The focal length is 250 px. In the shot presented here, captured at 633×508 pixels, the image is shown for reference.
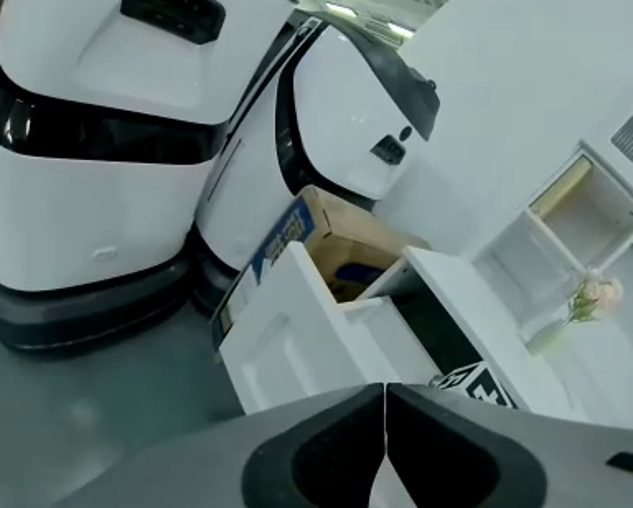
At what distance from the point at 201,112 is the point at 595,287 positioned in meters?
0.939

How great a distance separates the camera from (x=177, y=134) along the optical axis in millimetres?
478

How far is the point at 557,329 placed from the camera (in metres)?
0.443

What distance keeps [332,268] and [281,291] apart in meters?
0.326

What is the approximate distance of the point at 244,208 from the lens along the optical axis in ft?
2.523

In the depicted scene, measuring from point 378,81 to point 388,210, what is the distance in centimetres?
66.1

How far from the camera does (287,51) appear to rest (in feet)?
2.183

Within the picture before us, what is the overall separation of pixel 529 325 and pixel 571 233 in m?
0.414

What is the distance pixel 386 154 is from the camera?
0.757m

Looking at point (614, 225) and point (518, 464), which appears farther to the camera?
point (614, 225)

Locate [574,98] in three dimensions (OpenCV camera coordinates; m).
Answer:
(0.967, -0.661, 0.558)

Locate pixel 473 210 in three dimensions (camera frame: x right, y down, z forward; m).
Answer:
(0.625, -0.187, 0.865)

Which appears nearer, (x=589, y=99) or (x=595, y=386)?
(x=595, y=386)

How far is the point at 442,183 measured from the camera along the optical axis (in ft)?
3.180

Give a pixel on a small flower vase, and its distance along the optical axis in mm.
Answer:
(589, 299), 370 mm

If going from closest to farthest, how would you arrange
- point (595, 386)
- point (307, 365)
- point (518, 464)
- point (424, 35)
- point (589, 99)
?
point (518, 464) < point (307, 365) < point (595, 386) < point (589, 99) < point (424, 35)

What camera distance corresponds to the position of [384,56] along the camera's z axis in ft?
1.826

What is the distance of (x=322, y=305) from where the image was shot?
0.688 feet
